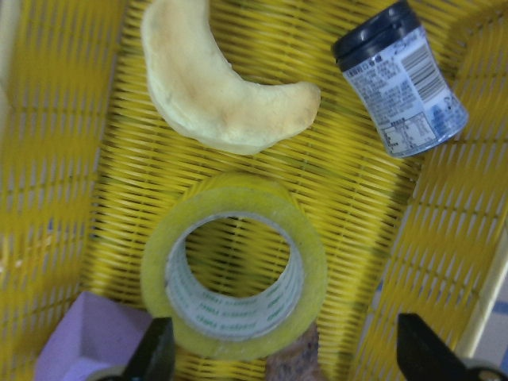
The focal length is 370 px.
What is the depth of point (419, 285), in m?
0.24
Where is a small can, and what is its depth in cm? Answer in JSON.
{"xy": [401, 79], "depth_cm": 19.6}
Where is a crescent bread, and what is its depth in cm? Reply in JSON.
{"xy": [223, 95], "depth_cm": 20.8}
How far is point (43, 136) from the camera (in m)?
0.21
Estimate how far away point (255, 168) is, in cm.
25.6
